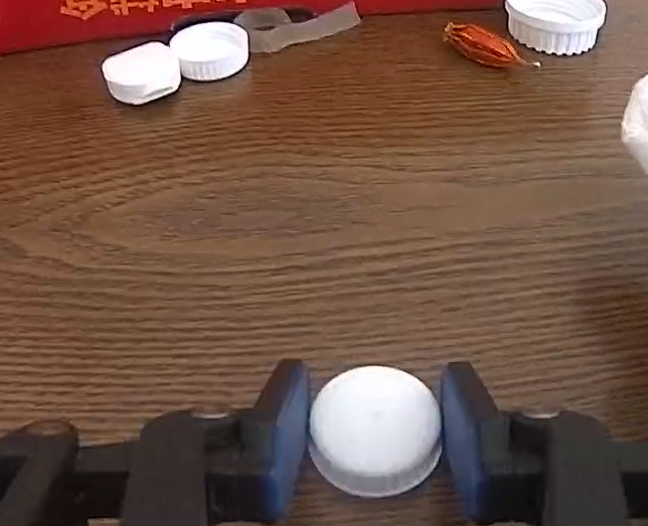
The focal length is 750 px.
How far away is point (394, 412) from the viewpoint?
139 millimetres

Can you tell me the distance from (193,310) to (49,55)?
0.161 meters

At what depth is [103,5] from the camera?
0.938 ft

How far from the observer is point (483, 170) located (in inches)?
9.13

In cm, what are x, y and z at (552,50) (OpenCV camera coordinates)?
(9.0, -8.3, 28.0)

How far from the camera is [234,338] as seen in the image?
190mm

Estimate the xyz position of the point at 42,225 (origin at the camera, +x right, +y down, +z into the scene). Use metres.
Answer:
(-0.087, -0.010, 0.221)

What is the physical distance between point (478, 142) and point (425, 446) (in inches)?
5.24

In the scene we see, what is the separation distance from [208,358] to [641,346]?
0.110 metres

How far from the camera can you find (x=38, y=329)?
0.632 feet

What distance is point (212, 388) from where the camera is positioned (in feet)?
0.587

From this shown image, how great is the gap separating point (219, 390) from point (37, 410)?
46 mm

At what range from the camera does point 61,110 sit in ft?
0.869

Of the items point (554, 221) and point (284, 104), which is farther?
point (284, 104)

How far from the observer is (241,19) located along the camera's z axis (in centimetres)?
29.4

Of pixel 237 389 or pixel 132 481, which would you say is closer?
pixel 132 481

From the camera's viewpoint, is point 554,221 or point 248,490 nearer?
point 248,490

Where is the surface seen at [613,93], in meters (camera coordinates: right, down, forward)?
(0.108, -0.063, 0.262)

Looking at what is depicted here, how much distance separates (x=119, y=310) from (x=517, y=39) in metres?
0.190

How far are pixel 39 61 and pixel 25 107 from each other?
1.38 inches

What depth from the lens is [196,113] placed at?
0.259 meters

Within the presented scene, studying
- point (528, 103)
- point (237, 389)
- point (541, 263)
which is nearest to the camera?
point (237, 389)

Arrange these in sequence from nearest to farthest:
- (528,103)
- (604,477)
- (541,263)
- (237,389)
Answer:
(604,477)
(237,389)
(541,263)
(528,103)
